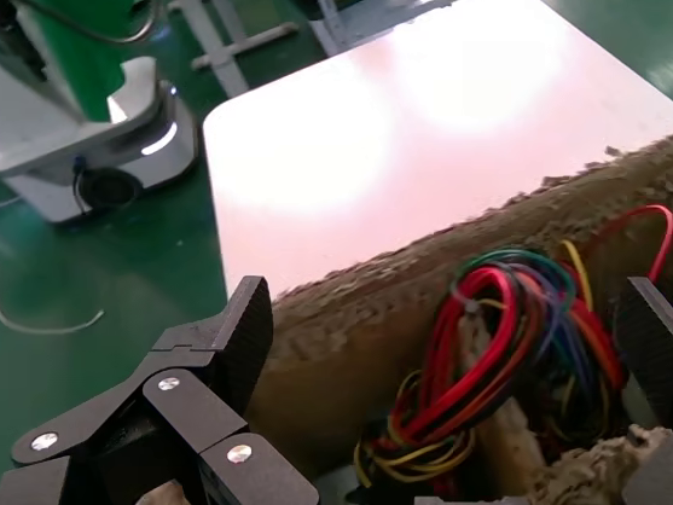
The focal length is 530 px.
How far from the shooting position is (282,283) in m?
0.63

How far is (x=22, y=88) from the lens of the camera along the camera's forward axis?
5.721ft

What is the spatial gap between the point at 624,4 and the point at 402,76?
151.8 cm

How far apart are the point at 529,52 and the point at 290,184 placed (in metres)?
0.39

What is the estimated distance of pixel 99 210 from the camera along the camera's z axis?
2.22 metres

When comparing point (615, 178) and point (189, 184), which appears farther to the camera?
point (189, 184)

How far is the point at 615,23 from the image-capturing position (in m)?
1.75

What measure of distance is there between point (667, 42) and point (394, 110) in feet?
4.57

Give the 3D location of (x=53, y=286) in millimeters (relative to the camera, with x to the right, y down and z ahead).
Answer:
(-1003, 125, 2033)

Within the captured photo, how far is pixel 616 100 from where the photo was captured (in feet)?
2.01

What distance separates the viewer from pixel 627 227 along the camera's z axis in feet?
0.71

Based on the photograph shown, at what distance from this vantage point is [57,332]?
1.86m

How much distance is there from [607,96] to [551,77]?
0.282ft

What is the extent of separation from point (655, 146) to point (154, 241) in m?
1.93

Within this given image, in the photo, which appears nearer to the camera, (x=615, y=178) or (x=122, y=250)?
(x=615, y=178)

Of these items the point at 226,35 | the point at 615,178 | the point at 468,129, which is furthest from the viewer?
the point at 226,35

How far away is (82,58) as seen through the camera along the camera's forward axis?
1.33 metres

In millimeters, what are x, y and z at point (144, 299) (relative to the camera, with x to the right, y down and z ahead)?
(-612, 151, 1796)

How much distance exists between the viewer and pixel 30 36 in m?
1.45

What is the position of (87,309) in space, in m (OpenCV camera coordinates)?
(-0.819, 0.192, 1.873)

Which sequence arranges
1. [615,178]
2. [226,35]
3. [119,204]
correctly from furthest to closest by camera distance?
[226,35] → [119,204] → [615,178]

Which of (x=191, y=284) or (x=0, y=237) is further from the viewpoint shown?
(x=0, y=237)

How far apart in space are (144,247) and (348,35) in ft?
3.37
